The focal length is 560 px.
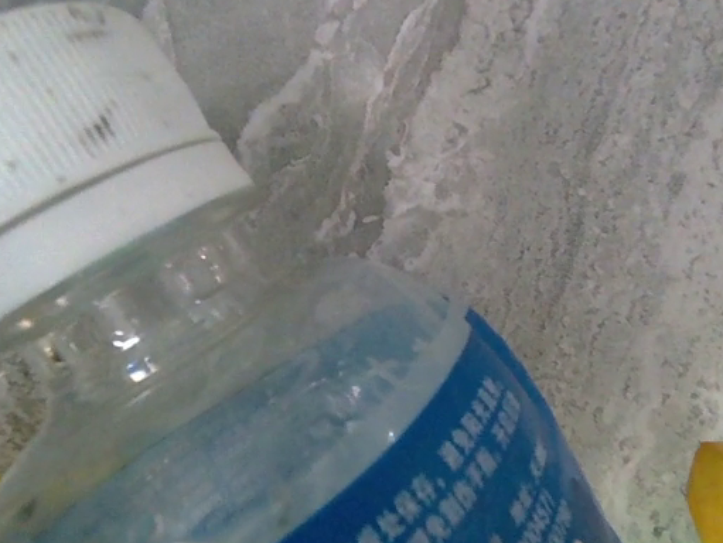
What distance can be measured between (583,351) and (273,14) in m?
0.08

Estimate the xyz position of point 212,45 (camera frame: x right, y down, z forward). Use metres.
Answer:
(-0.023, -0.036, 0.089)

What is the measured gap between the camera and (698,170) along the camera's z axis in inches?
3.91

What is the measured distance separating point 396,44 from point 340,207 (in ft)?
0.09

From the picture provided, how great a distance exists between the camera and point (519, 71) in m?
0.09

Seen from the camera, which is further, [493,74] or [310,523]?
[493,74]

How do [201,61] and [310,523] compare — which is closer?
[310,523]

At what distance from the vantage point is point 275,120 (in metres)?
0.09

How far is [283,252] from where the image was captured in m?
0.09

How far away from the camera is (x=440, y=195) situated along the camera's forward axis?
9.5 cm

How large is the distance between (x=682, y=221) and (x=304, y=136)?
7.2cm

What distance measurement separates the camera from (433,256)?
9.7cm

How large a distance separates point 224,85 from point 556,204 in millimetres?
60

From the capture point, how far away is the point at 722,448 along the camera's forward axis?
0.265ft

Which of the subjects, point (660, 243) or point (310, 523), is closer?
point (310, 523)

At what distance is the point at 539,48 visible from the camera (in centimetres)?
9.4

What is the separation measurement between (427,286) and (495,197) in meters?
0.02

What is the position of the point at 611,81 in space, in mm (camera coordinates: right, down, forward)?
(45, -34, 96)

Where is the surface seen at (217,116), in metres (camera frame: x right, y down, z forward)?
(-0.023, -0.025, 0.090)

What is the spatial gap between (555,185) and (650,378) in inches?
1.68

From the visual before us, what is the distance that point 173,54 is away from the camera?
8.9 centimetres
